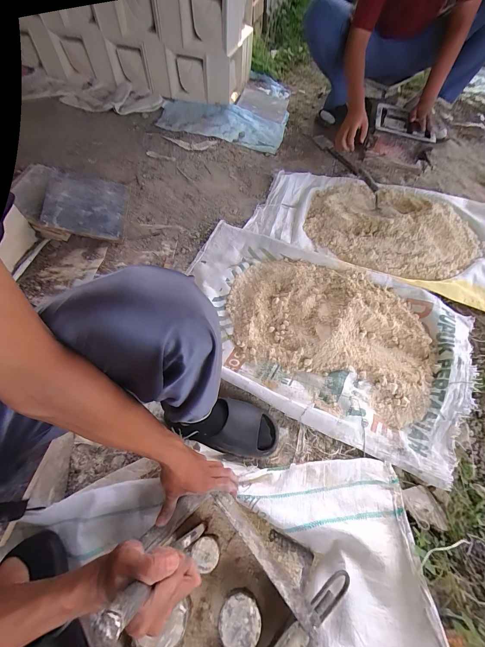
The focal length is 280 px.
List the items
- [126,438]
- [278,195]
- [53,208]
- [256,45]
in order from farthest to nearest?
[256,45]
[278,195]
[53,208]
[126,438]

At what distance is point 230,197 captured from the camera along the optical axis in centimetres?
104.3

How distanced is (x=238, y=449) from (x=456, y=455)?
469 millimetres

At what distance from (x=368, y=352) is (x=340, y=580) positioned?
1.535 feet

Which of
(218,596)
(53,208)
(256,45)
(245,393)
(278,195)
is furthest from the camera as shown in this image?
(256,45)

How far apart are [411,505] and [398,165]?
48.83 inches

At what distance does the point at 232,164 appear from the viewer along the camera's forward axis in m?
1.154

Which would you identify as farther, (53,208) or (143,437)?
(53,208)

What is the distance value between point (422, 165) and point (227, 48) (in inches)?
35.82

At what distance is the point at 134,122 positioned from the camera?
1.253m

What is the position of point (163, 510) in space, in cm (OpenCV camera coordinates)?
(-12.4, 29.5, 44.2)

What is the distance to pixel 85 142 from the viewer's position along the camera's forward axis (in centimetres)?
117.3

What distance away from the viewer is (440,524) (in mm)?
527

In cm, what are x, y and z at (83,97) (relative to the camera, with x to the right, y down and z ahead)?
(-75.9, -107.8, 133.9)

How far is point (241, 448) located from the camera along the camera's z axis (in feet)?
1.929

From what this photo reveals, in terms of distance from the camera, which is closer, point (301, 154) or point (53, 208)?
point (53, 208)

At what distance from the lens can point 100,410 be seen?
26.6cm

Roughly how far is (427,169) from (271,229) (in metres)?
0.762

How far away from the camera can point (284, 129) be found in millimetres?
1288

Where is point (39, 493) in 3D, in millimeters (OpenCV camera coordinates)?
(-358, 300, 496)

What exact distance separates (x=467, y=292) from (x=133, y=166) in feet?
4.090

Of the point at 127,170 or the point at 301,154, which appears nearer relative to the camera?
the point at 127,170

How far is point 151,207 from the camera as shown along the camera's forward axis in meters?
1.025
